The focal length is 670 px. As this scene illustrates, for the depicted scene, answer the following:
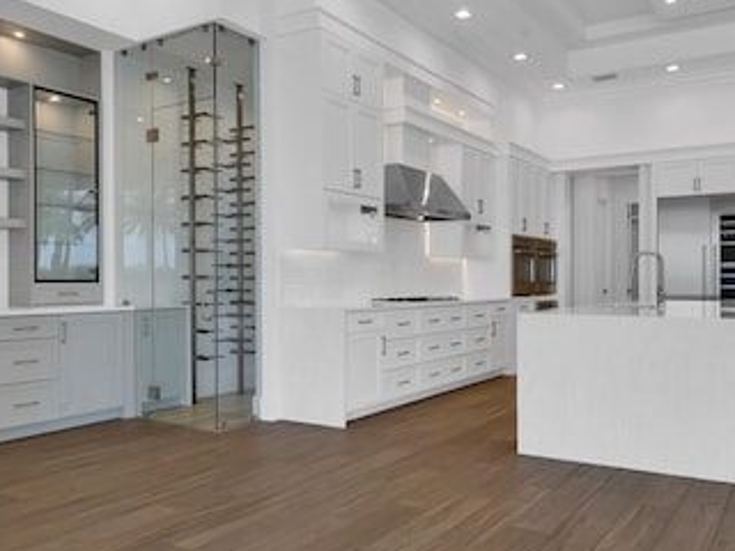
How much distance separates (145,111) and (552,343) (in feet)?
12.1

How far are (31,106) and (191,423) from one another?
261cm

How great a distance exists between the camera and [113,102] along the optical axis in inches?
218

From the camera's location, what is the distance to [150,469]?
3865mm

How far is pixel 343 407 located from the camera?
4.79 meters

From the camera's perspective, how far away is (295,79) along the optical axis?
510cm

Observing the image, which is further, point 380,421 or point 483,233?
point 483,233

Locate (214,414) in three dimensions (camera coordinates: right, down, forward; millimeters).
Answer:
(-1135, 1054, 5171)

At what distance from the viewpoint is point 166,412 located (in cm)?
550

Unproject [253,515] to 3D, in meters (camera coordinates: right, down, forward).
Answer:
(-0.50, 1.08, 3.05)

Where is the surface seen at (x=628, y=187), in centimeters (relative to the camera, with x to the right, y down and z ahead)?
(356, -120, 893)

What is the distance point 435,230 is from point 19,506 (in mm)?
4719

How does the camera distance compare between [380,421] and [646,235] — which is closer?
[380,421]

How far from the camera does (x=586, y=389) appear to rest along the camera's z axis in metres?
3.77

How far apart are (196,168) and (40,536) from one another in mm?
3061

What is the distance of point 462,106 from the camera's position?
714cm

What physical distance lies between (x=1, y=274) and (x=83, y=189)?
873 mm

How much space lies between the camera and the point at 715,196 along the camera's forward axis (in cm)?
727

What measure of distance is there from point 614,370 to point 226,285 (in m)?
2.92

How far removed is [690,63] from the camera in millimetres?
7068
